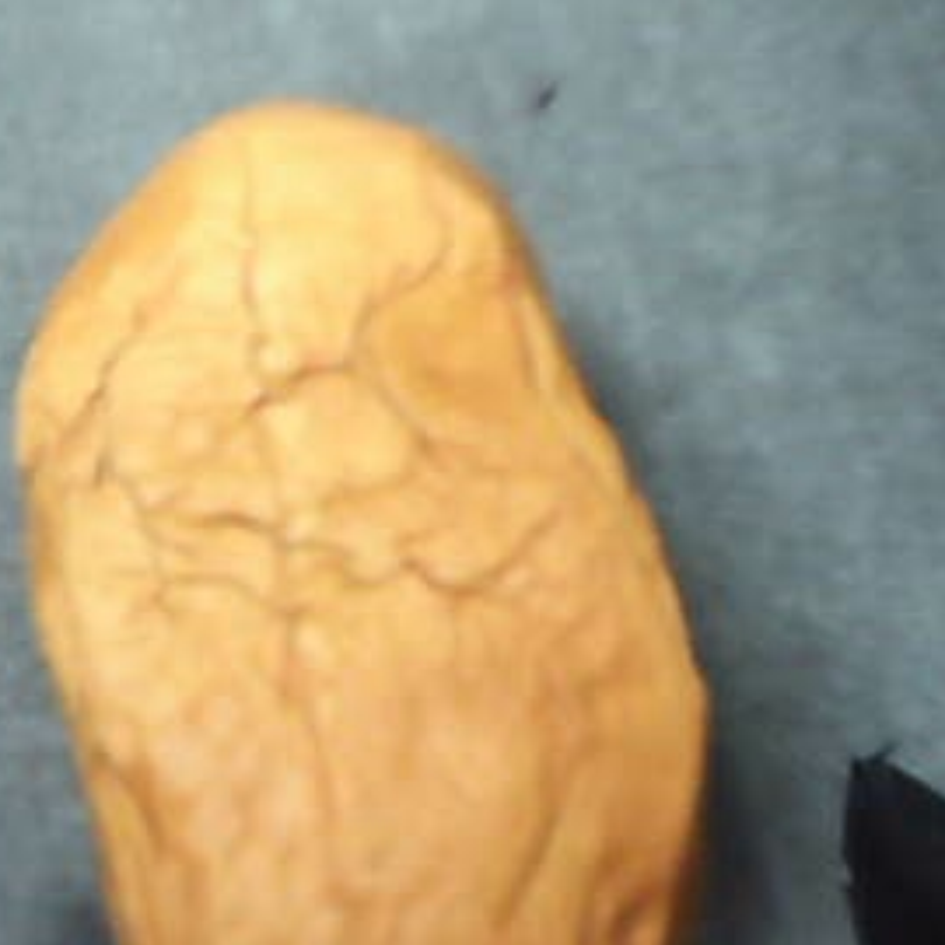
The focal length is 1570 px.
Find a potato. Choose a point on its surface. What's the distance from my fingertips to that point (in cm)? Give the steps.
Where the fingertips would meet: at (383, 818), depth ≈ 12.3 cm
Potato: at (355, 600), depth ≈ 11.5 cm
Forward = object depth − fingertip depth = 11.5 − 12.3 = -0.8 cm
Right of the fingertips ≈ -0.2 cm
Down from the fingertips ≈ -1.8 cm
Distance = √(forward² + right² + down²) = √((-0.8)² + (-0.2)² + (-1.8)²) = 2.0 cm
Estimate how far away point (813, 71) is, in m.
0.188
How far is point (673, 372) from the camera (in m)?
0.173
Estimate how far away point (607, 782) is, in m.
0.111
